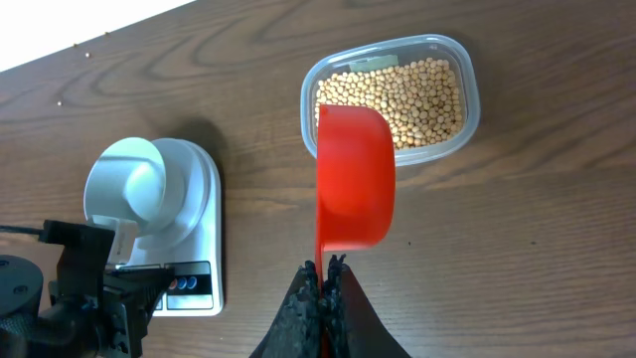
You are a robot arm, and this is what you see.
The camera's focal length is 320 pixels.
Query: Camera-to-spot at column 288, row 50 range? A rough figure will do.
Result: approximately 17 inches
Query: Can you tell if the spot at column 307, row 86 is more than 6 inches away from the camera?
Result: yes
Query: Is the camera more than 11 inches away from the spot at column 222, row 19?
Result: yes
Query: What distance separates the spot at column 104, row 313 from the spot at column 443, row 268? A rough figure will do.
Result: approximately 13 inches
Query: Quick one: the spot at column 104, row 313 or the spot at column 253, row 181, which is farther out from the camera?
Result: the spot at column 253, row 181
Query: Estimate the distance between the camera and the spot at column 443, row 268. A rough figure will do.
Result: approximately 12 inches
Query: I'd like the distance from the camera to the spot at column 300, row 199. A rough figure will do.
Result: approximately 15 inches
